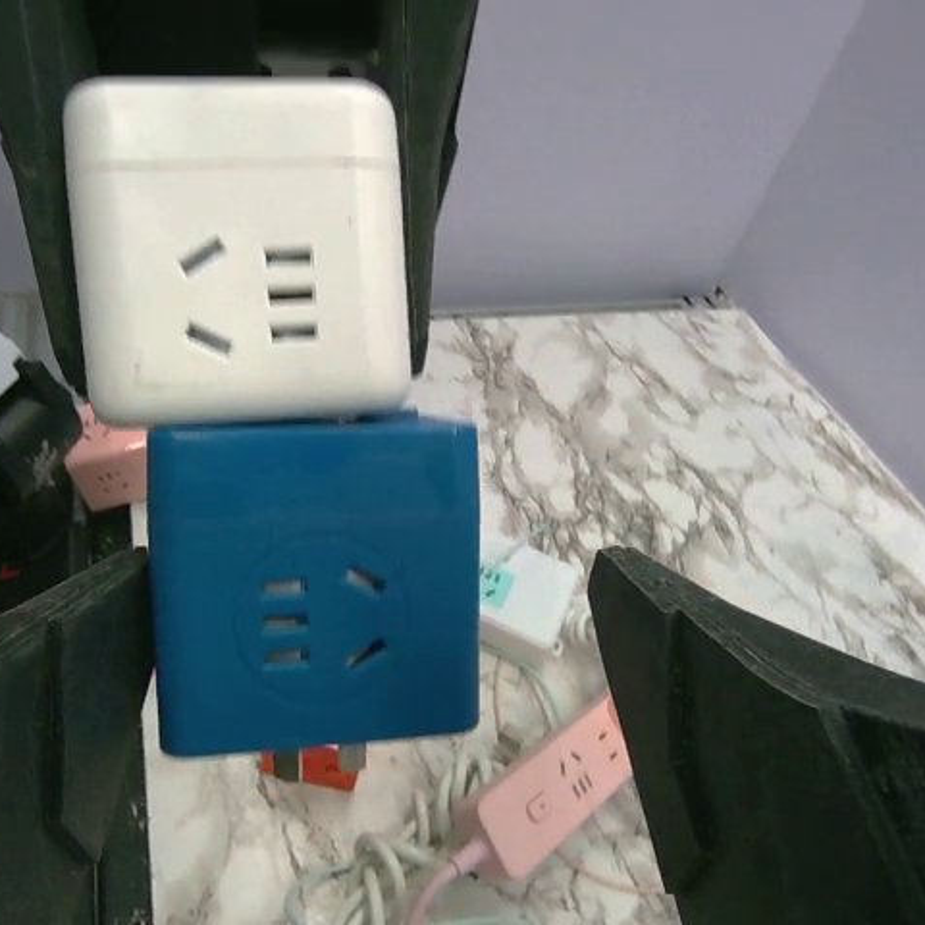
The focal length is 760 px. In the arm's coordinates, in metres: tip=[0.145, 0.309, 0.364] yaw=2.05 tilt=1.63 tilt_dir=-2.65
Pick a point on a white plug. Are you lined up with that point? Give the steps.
White plug: at (237, 203)
Where the gripper would land if it went straight down: (377, 566)
Offset right in the picture ≈ -0.033 m
Offset up in the picture ≈ 0.030 m
Picture right, in the arm's axes = (cos(yaw), sin(yaw)) = (cos(2.05), sin(2.05)) = (-0.461, 0.887)
Picture up, in the arm's axes = (-sin(yaw), cos(yaw)) = (-0.887, -0.461)
Move = offset right × picture right + offset up × picture up = -0.033 × (-0.461, 0.887) + 0.030 × (-0.887, -0.461) = (-0.011, -0.043) m
Target = tip + move = (0.145, 0.309) + (-0.011, -0.043) = (0.134, 0.266) m
Length of the move = √((-0.011)² + (-0.043)²) = 0.044 m
Lined up (within 0.02 m)? 0.044 ≥ 0.02, so no
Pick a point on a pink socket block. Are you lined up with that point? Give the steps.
Pink socket block: at (105, 463)
Where the gripper would land if it went straight down: (377, 566)
Offset right in the picture ≈ -0.161 m
Offset up in the picture ≈ 0.288 m
Picture right, in the arm's axes = (cos(yaw), sin(yaw)) = (cos(2.05), sin(2.05)) = (-0.461, 0.887)
Picture up, in the arm's axes = (-sin(yaw), cos(yaw)) = (-0.887, -0.461)
Move = offset right × picture right + offset up × picture up = -0.161 × (-0.461, 0.887) + 0.288 × (-0.887, -0.461) = (-0.181, -0.276) m
Target = tip + move = (0.145, 0.309) + (-0.181, -0.276) = (-0.036, 0.033) m
Length of the move = √((-0.181)² + (-0.276)²) = 0.330 m
Lined up (within 0.02 m)? 0.330 ≥ 0.02, so no
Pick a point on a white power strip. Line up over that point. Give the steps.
White power strip: at (528, 586)
Where the gripper would land if it went straight down: (377, 566)
Offset right in the picture ≈ 0.150 m
Offset up in the picture ≈ 0.224 m (measured parallel to the ground, though from here the point appears below the landing spot)
Picture right, in the arm's axes = (cos(yaw), sin(yaw)) = (cos(2.05), sin(2.05)) = (-0.461, 0.887)
Picture up, in the arm's axes = (-sin(yaw), cos(yaw)) = (-0.887, -0.461)
Move = offset right × picture right + offset up × picture up = 0.150 × (-0.461, 0.887) + 0.224 × (-0.887, -0.461) = (-0.268, 0.030) m
Target = tip + move = (0.145, 0.309) + (-0.268, 0.030) = (-0.123, 0.339) m
Length of the move = √((-0.268)² + 0.030²) = 0.270 m
Lined up to begin with (within 0.02 m)? 0.270 ≥ 0.02, so no
